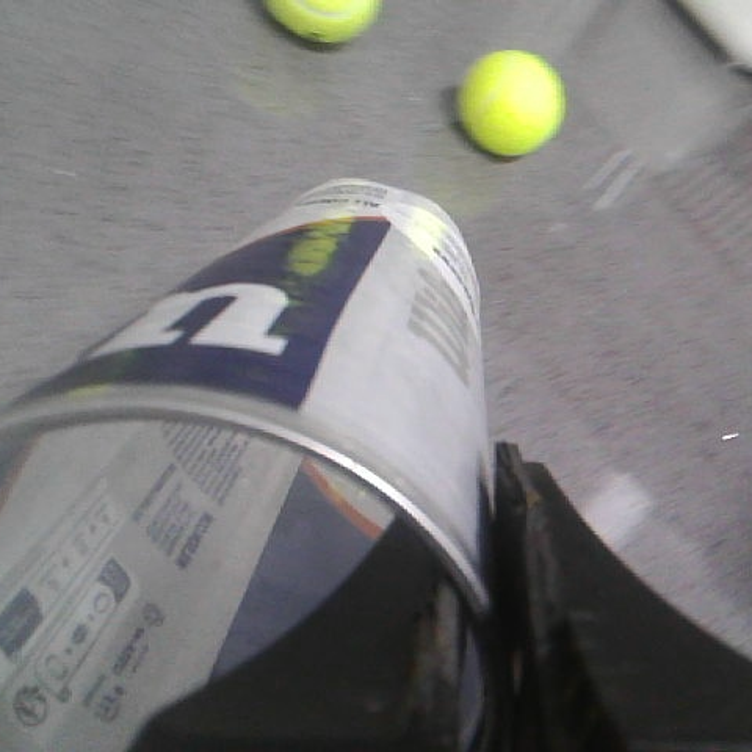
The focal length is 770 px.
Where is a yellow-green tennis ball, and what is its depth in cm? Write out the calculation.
Position in the image: (513, 101)
Endpoints: (458, 103), (564, 103)
Span in pixels = 564 − 458 = 106 px
Real span ≈ 7.0 cm
Depth = focal length × real span / span in pixels = 770 × 7.0 / 106 = 50.8 cm
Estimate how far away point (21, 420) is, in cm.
8.8
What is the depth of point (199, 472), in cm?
15.8
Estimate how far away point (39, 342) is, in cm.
29.4
